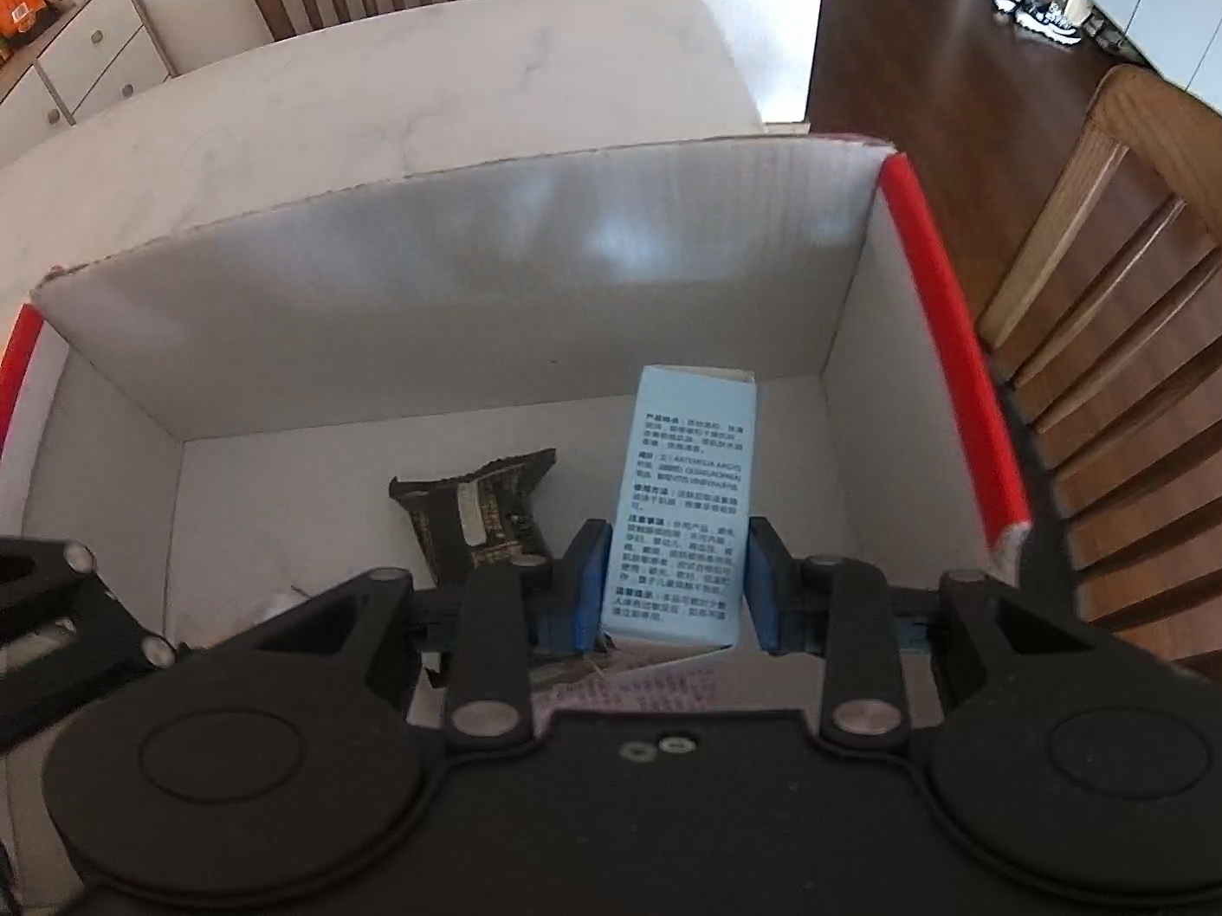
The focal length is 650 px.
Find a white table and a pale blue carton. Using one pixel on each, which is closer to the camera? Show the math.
White table: pixel (390, 84), depth ≈ 34.2 cm
Pale blue carton: pixel (683, 499), depth ≈ 13.8 cm
Depths: 13.8 < 34.2
Closer: pale blue carton
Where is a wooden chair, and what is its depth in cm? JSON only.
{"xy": [1213, 354], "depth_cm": 36.0}
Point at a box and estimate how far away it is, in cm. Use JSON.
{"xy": [432, 293], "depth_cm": 17.3}
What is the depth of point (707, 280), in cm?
18.3
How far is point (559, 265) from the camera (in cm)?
17.0
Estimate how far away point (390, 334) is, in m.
0.18
